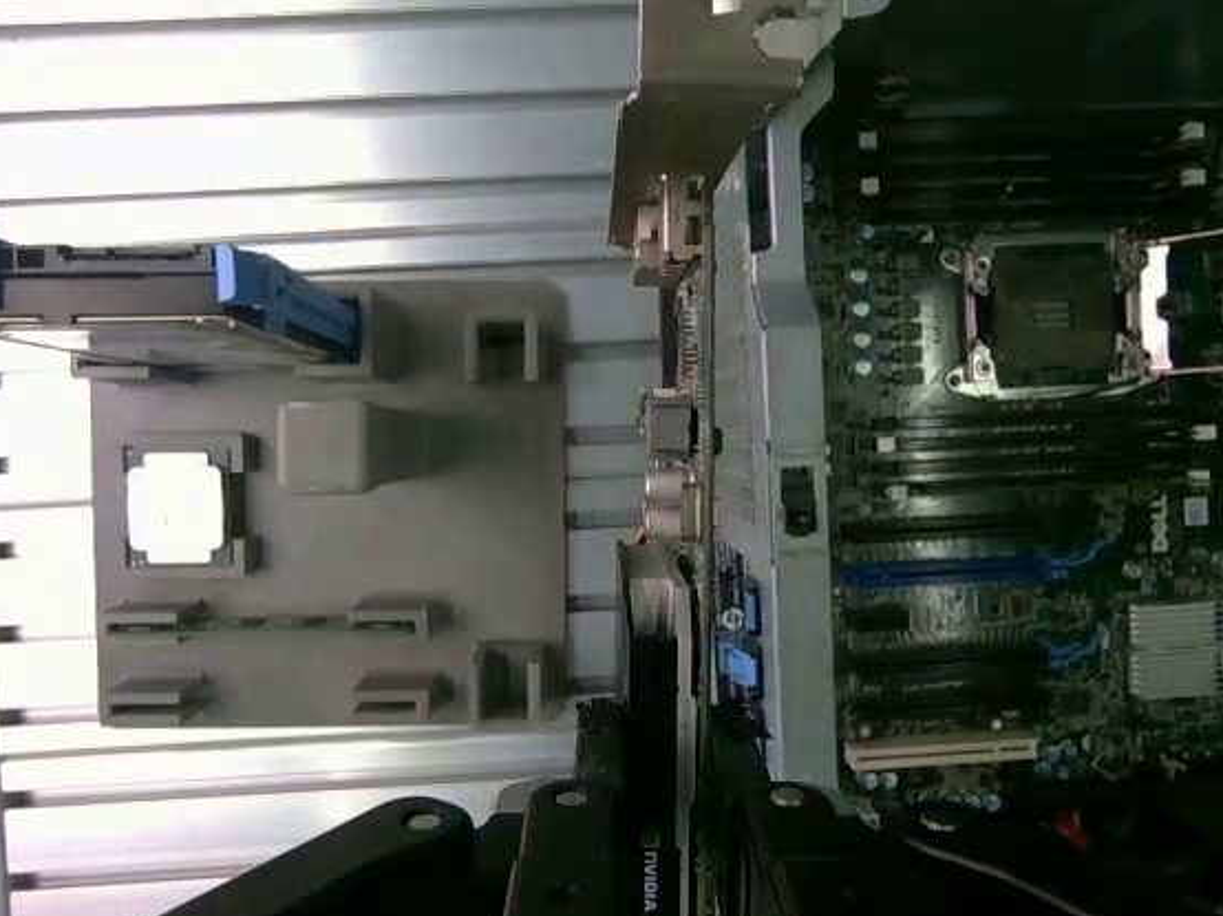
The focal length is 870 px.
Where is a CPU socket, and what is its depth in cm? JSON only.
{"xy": [1056, 294], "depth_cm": 39.9}
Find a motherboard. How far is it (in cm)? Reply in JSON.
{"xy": [1080, 411], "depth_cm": 40.1}
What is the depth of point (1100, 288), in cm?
39.9
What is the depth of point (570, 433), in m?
0.416
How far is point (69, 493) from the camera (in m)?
0.410
